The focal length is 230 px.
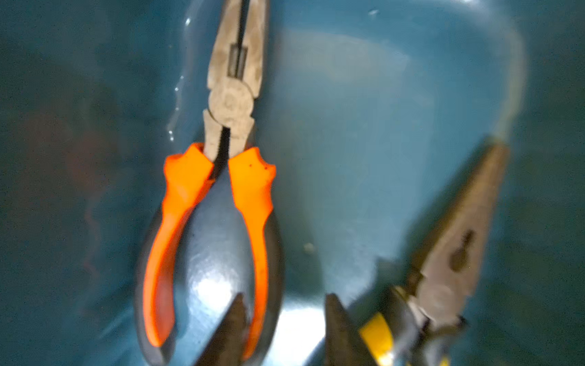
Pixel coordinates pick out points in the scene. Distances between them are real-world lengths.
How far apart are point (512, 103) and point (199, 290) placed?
0.156 meters

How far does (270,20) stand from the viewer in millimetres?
93

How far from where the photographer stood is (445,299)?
9.5 cm

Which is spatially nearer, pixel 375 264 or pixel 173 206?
pixel 173 206

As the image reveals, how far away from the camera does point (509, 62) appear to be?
0.318 feet

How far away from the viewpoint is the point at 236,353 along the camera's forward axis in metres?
0.066

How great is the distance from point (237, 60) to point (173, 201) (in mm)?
54

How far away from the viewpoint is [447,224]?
0.096m

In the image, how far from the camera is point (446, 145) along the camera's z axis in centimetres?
10.1

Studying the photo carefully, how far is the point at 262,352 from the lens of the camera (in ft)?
0.276

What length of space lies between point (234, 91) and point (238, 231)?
0.055 m

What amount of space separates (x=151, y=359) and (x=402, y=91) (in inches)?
5.73

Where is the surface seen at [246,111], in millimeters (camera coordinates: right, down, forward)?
(-17, -24, 82)

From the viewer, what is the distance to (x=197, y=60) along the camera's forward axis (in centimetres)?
9.6

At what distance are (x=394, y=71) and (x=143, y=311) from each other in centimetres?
13.7

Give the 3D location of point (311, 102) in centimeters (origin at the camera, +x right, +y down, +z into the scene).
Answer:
(0.8, -3.2, 9.7)

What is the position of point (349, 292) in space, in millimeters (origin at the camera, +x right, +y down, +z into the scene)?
(25, 46, 107)

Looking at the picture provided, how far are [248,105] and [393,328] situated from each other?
101 mm

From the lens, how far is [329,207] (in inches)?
4.00
